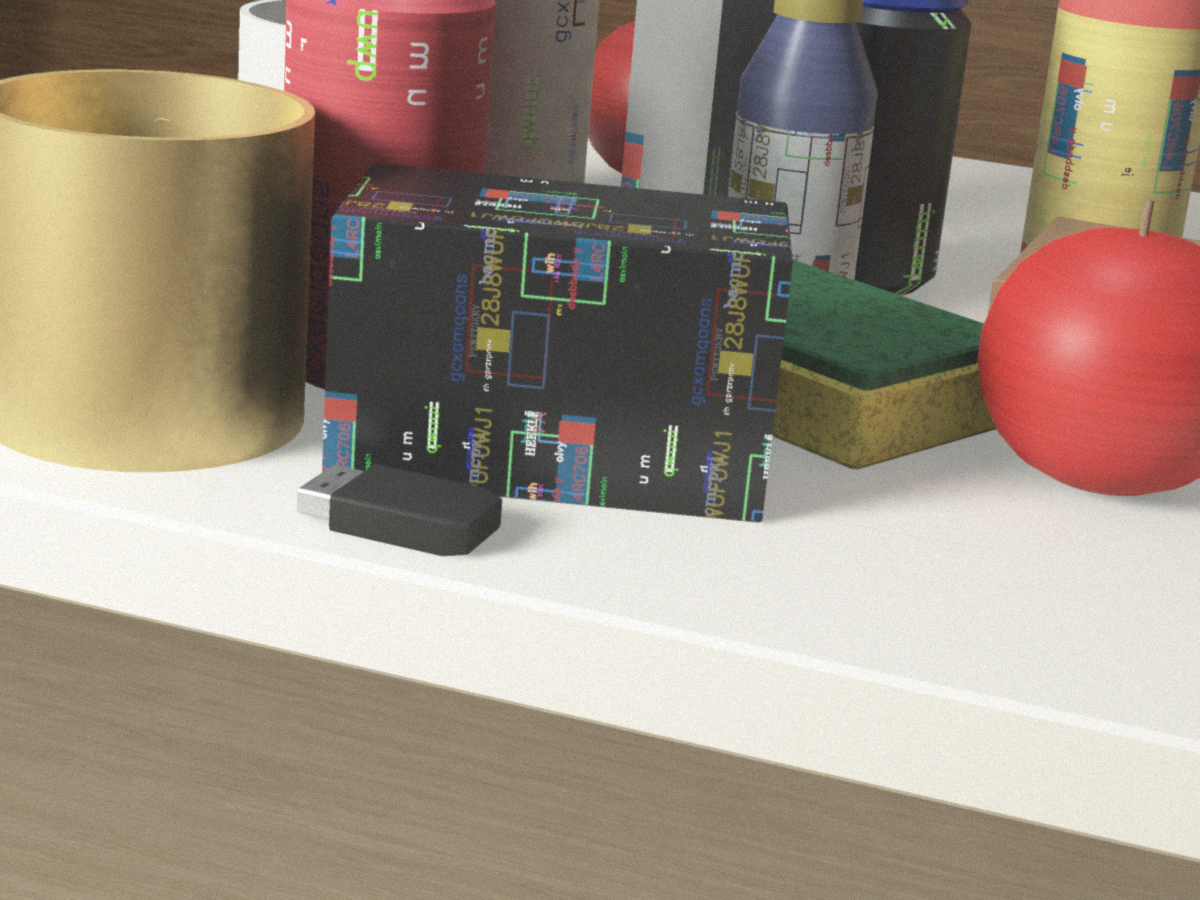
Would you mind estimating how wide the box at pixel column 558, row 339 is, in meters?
0.120
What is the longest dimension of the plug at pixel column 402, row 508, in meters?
0.052
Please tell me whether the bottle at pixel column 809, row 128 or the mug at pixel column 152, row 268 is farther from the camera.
bottle
